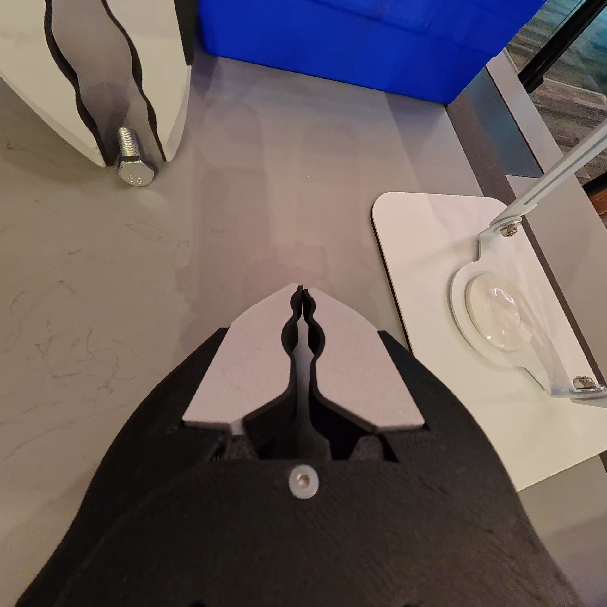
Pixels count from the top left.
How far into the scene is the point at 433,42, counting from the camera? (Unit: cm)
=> 22.6 centimeters
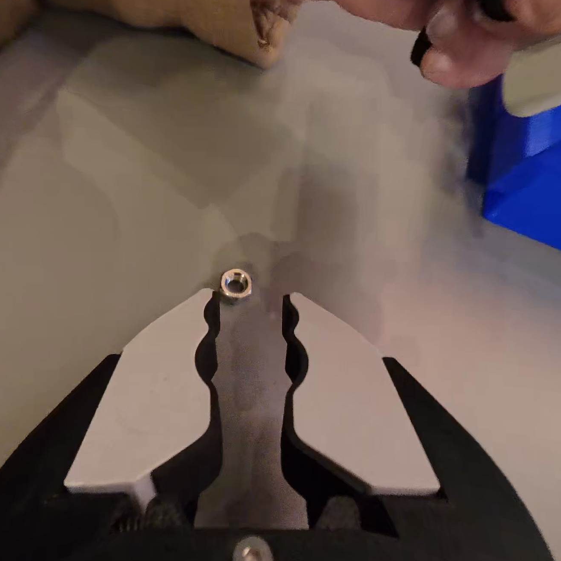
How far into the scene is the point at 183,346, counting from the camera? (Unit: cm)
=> 9.4 centimeters
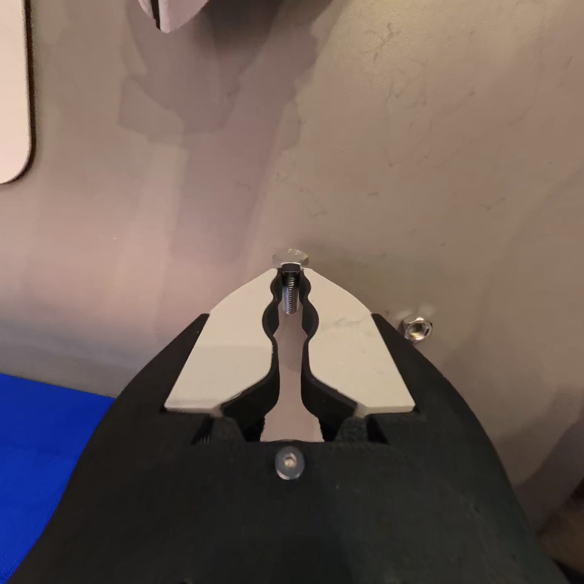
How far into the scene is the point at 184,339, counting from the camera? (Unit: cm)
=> 8.3 centimeters
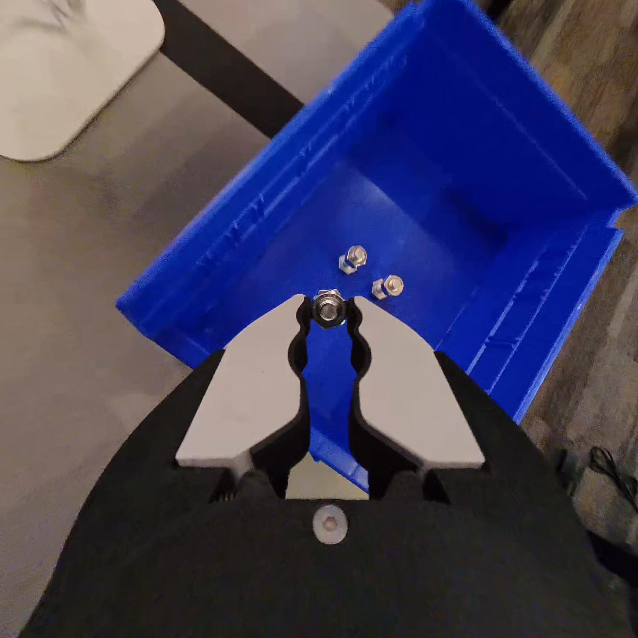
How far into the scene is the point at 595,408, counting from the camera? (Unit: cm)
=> 128.4 centimeters
